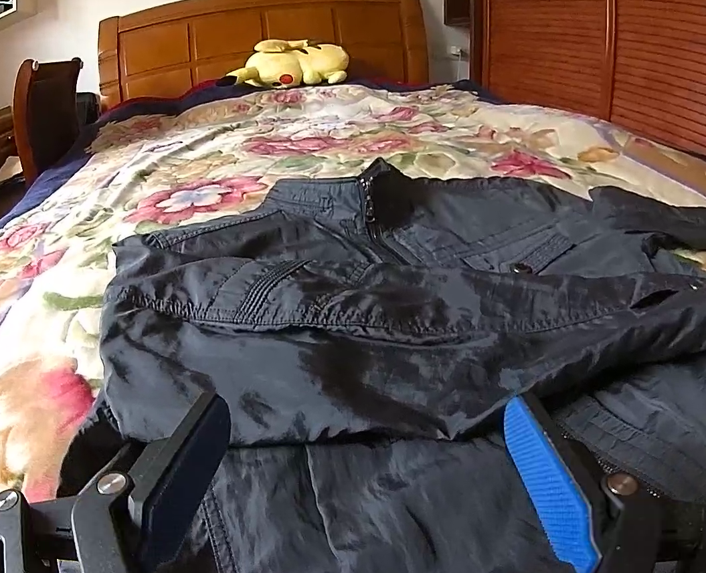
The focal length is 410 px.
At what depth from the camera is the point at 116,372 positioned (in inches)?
8.58

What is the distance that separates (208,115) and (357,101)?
1.638ft

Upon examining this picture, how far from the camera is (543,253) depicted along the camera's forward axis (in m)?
0.357

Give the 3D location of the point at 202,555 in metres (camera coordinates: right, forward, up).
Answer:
(-0.067, 0.145, -0.118)

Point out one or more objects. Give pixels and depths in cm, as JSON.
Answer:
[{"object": "yellow plush toy", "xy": [289, 62], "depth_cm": 137.2}, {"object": "floral bedspread", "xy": [16, 381], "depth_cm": 23.9}, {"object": "wooden headboard", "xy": [257, 32], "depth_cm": 146.2}, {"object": "black jacket", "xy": [444, 273], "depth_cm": 32.0}]

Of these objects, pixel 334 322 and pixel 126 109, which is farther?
pixel 126 109

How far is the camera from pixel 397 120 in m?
1.042

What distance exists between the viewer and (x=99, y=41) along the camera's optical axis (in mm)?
1279

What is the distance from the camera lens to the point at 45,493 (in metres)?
0.163

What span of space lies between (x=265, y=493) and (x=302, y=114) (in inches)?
47.80

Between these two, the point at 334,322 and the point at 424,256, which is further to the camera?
the point at 424,256

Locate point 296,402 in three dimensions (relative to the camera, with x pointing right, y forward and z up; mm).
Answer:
(-29, 206, -59)

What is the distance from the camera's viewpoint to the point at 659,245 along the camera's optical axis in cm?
34.8

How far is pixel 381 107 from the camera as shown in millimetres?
1228

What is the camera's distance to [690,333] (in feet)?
0.634

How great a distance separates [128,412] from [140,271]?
0.146 meters

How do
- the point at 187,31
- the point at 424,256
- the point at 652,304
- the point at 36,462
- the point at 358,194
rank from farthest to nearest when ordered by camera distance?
the point at 187,31 → the point at 358,194 → the point at 424,256 → the point at 652,304 → the point at 36,462

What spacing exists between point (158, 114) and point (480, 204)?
1291 millimetres
